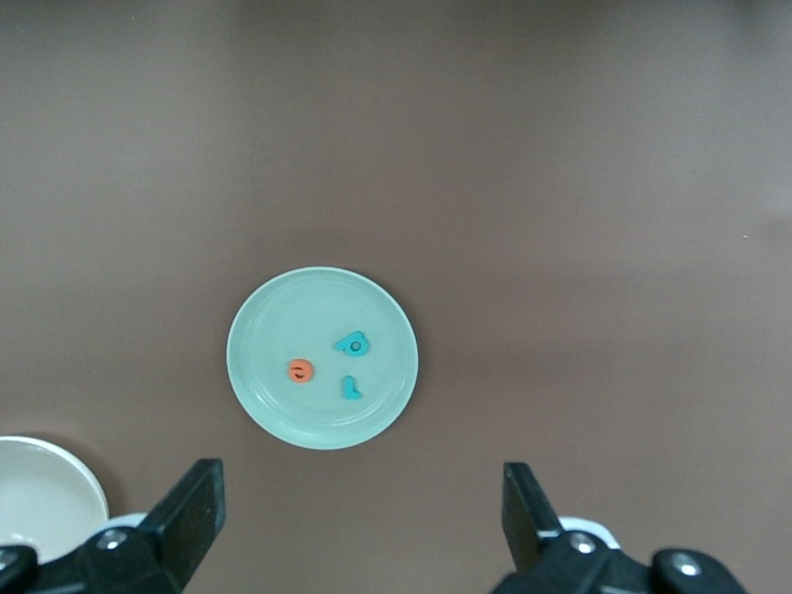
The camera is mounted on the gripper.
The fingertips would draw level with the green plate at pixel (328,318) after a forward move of 35.0 centimeters.
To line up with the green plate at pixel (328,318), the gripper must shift left.
